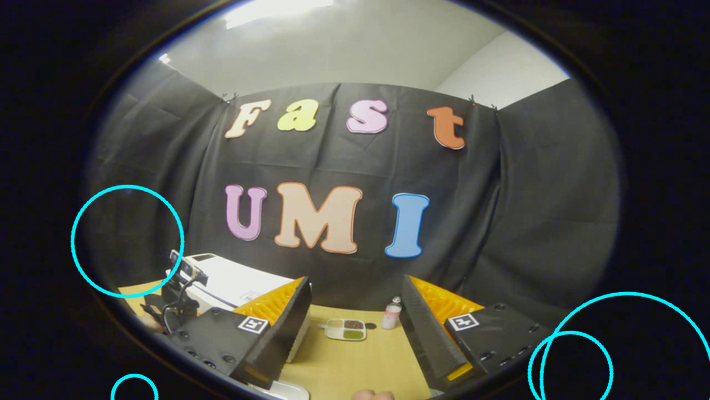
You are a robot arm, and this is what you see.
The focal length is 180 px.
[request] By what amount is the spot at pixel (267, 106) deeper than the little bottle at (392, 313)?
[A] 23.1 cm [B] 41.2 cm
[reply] A
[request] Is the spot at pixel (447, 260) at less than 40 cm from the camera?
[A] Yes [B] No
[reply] B
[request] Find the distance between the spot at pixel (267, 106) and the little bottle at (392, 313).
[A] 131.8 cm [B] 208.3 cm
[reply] A
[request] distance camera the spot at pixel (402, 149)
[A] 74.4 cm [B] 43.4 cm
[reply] A
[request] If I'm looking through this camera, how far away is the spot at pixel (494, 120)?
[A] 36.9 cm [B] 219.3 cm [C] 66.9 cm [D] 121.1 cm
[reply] C
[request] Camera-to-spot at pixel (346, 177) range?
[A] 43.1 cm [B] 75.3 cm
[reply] B
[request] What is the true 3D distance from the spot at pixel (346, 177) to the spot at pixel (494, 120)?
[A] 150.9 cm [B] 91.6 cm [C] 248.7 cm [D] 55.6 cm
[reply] B
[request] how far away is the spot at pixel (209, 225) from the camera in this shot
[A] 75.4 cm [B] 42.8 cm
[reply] A
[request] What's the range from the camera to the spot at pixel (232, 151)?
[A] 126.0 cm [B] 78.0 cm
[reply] B
